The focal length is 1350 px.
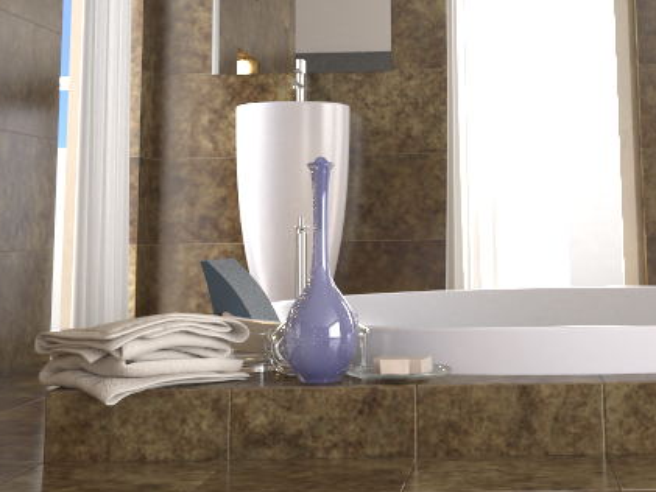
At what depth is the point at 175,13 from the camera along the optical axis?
19.1 feet

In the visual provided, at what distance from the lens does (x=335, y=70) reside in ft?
18.8

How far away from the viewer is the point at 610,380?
247 cm

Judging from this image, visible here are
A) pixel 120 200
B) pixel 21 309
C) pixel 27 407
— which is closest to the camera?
pixel 27 407

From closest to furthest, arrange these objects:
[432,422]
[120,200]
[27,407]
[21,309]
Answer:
[432,422], [27,407], [21,309], [120,200]

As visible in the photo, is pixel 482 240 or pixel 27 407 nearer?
pixel 27 407

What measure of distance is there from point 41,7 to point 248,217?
1.34m

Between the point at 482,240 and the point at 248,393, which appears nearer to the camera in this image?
the point at 248,393

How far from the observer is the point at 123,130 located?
17.3 feet

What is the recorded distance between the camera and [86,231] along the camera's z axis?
189 inches

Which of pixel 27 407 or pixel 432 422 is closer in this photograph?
pixel 432 422

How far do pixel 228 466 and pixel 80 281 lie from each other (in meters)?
2.40

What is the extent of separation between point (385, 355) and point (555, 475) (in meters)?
0.48

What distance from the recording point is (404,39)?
570 centimetres

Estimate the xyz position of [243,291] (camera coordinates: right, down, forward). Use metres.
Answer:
(-0.21, 0.11, 3.54)

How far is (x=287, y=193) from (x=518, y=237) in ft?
3.24

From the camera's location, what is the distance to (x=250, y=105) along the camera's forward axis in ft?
17.7

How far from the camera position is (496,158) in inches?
222

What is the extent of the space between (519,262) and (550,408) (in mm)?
3156

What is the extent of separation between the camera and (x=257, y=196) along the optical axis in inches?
212

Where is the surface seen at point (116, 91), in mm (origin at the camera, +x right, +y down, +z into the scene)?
(-789, -581, 5118)

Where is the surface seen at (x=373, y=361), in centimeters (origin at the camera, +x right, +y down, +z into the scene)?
(9, 21, 259)

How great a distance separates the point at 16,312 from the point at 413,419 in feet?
7.05
